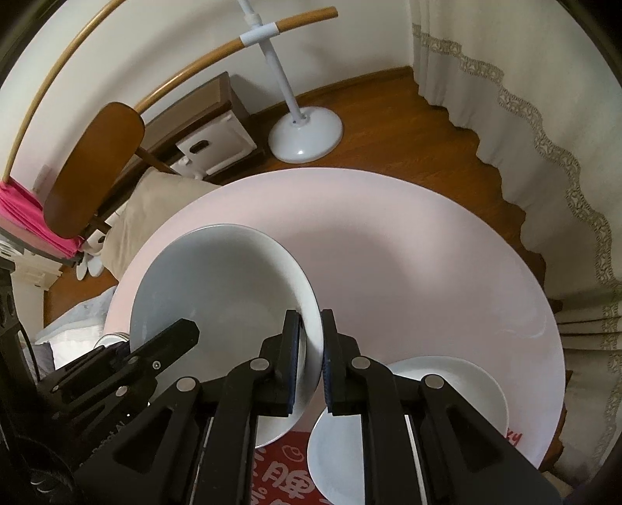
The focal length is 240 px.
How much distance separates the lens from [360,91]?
1160 mm

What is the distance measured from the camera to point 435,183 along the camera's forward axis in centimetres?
88.9

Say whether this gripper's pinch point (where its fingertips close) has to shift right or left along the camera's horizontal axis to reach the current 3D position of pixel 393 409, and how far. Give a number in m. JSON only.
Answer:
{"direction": "right", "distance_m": 0.023}

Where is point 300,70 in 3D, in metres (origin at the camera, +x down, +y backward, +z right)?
(-1.034, -1.046, -0.027)

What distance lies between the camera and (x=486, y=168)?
82.1cm

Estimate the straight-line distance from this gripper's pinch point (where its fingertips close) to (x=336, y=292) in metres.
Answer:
0.06

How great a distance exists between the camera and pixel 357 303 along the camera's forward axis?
0.580 feet

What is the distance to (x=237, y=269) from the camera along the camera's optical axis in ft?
0.46

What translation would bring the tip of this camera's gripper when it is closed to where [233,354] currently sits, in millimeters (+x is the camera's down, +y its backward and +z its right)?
(30, -16, -49)

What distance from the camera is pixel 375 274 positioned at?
178 millimetres

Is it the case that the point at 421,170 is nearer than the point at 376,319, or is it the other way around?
the point at 376,319

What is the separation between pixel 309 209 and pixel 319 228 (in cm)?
2.1

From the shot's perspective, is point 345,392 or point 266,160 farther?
point 266,160

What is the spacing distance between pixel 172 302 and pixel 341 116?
1.30 meters

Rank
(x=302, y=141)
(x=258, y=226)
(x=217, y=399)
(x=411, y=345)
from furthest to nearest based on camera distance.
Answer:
(x=302, y=141), (x=258, y=226), (x=411, y=345), (x=217, y=399)

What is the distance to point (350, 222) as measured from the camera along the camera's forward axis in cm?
19.4

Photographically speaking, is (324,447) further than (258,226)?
No

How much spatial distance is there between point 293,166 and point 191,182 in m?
0.64

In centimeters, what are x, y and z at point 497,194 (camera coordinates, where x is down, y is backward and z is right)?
(-27.0, -77.9, 84.3)

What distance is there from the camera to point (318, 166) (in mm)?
1081

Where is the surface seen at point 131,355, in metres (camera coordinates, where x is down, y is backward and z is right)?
(0.050, -0.090, -0.087)

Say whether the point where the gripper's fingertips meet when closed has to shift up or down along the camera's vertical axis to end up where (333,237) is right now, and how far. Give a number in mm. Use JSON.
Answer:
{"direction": "up", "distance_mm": 52}

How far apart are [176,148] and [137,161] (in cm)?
20.6

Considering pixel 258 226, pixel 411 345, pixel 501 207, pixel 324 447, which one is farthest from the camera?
pixel 501 207

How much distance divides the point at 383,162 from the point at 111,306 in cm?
108.7

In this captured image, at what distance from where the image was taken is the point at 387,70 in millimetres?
1092

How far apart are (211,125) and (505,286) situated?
1.08 metres
